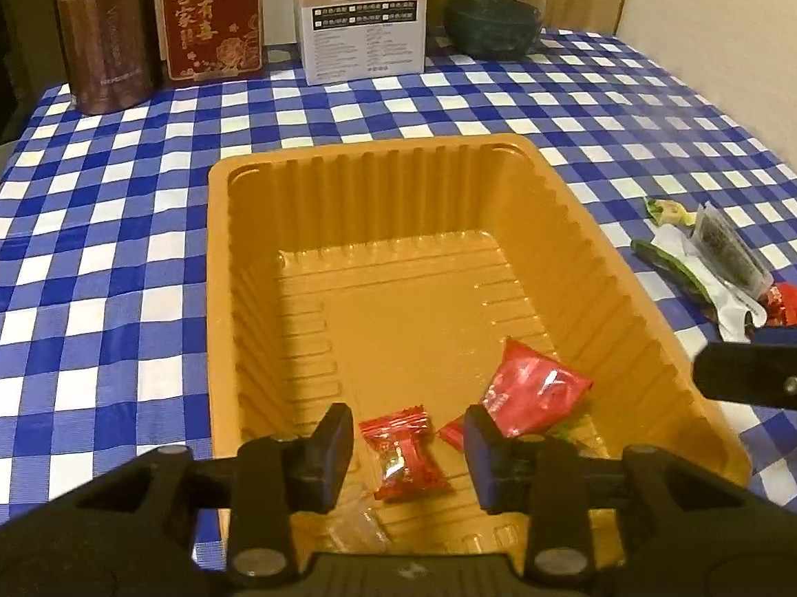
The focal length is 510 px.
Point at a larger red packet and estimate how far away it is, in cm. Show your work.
Location: (530, 385)
Endpoints: (492, 377), (564, 416)
Apparent span = √((564 - 492)² + (416 - 377)²) = 82 px
Physical span ≈ 4.2 cm
Depth = focal length · physical span / apparent span = 510 · 4.2 / 82 = 26.1 cm
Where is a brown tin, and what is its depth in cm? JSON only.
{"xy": [107, 24], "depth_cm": 39.9}
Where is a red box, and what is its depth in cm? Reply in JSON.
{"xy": [210, 11], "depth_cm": 44.7}
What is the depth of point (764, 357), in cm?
12.7
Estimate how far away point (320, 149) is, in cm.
31.4
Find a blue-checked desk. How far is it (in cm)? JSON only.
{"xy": [80, 283], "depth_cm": 30.3}
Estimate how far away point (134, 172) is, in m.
0.390
